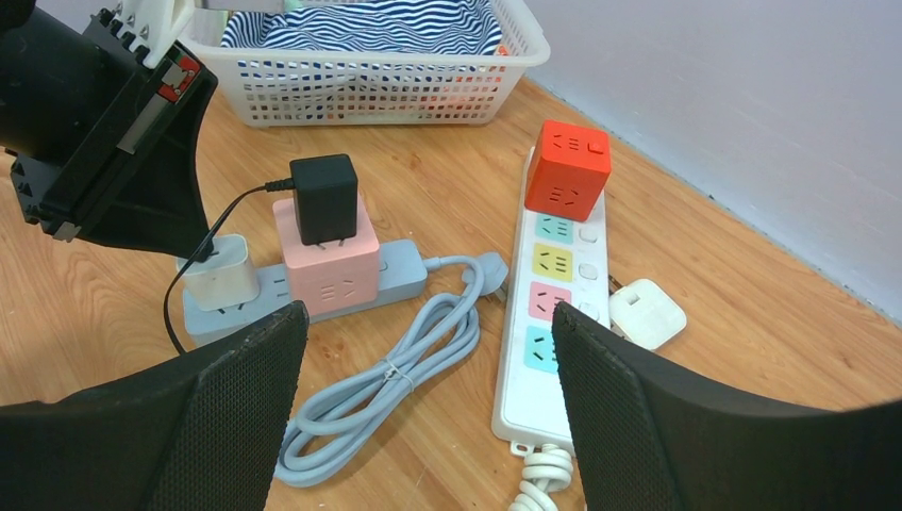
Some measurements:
With a gradient filter shading the upper part of the frame, which of the black adapter or the white power strip receives heavier shading?
Answer:
the black adapter
Suppose the white power strip and the black adapter switched positions. On which side of the white power strip would the black adapter then be, left or right?
Answer:
right
Taking image rows numbered from the top, is the row of the white power strip minus the row of the black adapter positive or negative?
Answer:
positive
Horizontally in the camera view, the space between the white power strip and the black adapter lies on which side of the white power strip, right or left?
Answer:
left
